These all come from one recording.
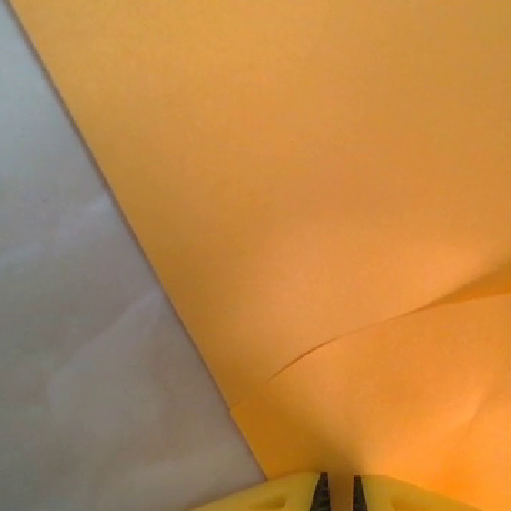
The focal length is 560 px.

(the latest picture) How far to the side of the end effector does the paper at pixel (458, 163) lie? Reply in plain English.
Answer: Roughly 0.7 in to the right for the paper at pixel (458, 163).
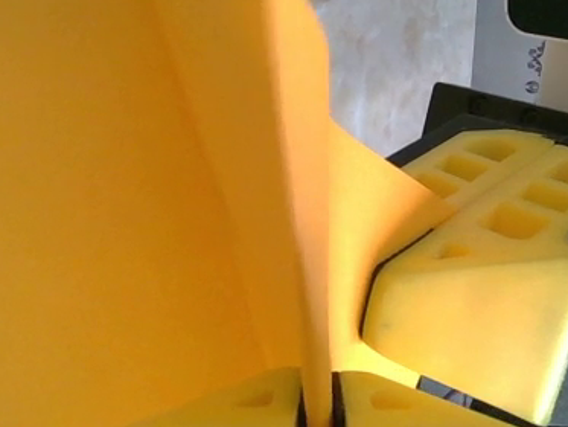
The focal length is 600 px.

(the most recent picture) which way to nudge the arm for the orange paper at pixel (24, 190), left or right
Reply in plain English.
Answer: For the orange paper at pixel (24, 190), it's left.
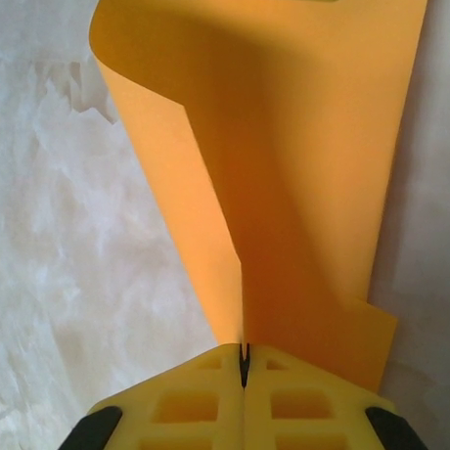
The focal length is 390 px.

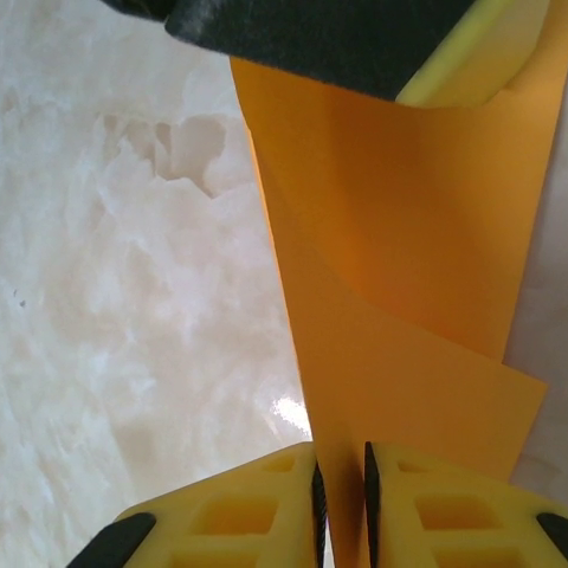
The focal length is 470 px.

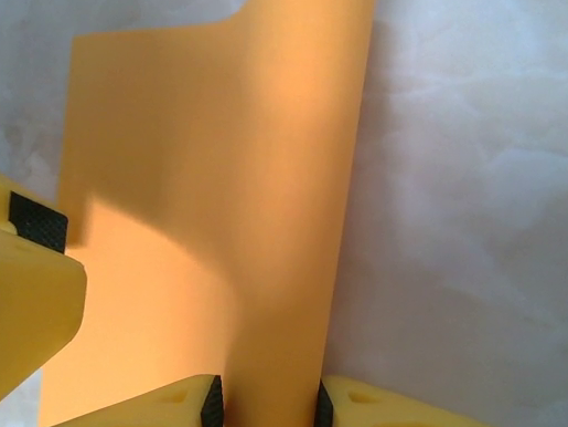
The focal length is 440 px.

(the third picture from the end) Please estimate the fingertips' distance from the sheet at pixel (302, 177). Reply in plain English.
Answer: The sheet at pixel (302, 177) is 1.9 in away.
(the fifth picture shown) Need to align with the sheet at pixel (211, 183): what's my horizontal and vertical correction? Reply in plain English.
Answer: Correction is 0.5 in to the left and 1.5 in up.
